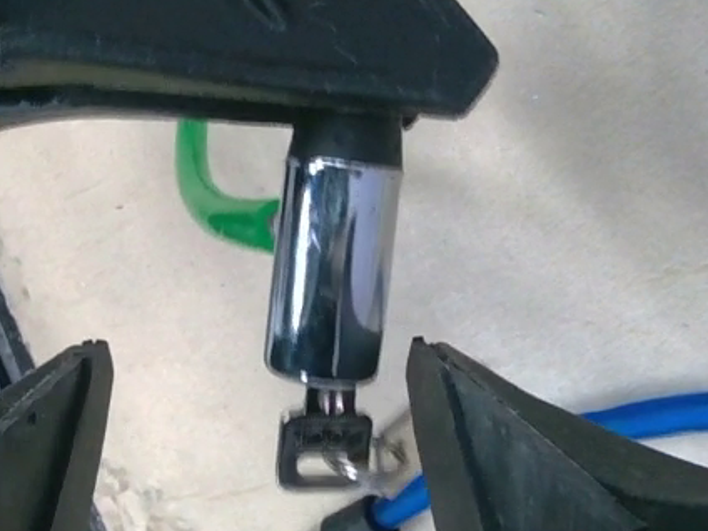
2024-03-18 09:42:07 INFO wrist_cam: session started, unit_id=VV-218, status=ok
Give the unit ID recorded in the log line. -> The unit ID is VV-218.
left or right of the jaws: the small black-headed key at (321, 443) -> right
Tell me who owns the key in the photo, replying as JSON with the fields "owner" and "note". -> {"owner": null, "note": "The photo can't show who owns the key."}
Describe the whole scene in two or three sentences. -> A shiny metal cylinder with a black-headed key in its end sits in the middle of the view, above a pale, slightly stained surface. A curved green piece shows behind the cylinder, and a blue cable-like item runs along the lower right. Dark gripper parts frame the bottom left and right, and a large black part crosses the top.
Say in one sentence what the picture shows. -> The picture shows a close-up of a shiny cylinder with a key in it, between dark gripper fingers and over a pale surface.
